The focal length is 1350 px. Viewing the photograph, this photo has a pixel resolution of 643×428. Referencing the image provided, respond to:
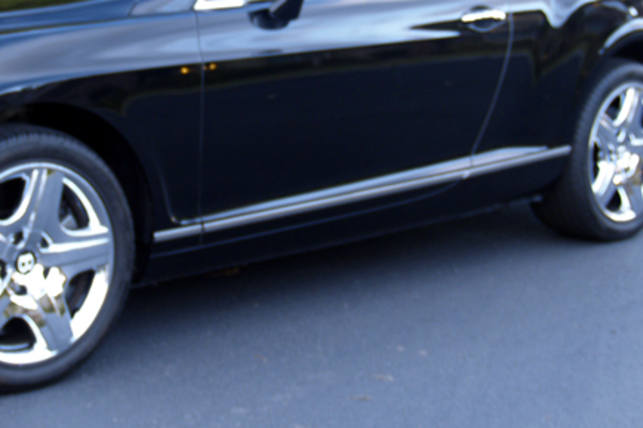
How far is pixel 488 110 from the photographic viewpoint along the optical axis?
16.8ft

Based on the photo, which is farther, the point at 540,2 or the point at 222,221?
the point at 540,2

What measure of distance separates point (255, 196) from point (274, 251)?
0.25 metres

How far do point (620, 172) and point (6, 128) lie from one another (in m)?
2.93

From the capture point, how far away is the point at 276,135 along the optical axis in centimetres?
442

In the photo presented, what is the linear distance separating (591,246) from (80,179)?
264 cm

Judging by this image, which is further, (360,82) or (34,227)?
(360,82)

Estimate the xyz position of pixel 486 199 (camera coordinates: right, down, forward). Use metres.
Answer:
(0.63, -0.06, 5.27)

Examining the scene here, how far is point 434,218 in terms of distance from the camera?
5.12m

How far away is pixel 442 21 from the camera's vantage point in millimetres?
4923

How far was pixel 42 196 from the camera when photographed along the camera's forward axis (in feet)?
12.7

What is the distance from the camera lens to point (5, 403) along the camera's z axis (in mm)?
3866

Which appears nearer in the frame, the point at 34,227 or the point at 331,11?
the point at 34,227

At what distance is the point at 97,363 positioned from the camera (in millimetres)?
4241

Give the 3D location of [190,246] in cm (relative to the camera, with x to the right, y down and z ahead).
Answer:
(-42, 10, 429)

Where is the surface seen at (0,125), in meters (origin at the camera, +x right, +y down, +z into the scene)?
(-0.92, -0.25, 3.81)

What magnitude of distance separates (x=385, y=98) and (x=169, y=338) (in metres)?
1.12

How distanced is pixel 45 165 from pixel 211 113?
2.02 ft

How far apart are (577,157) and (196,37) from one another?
1976mm

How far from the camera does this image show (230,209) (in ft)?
14.3

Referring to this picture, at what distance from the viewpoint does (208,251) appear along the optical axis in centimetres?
435
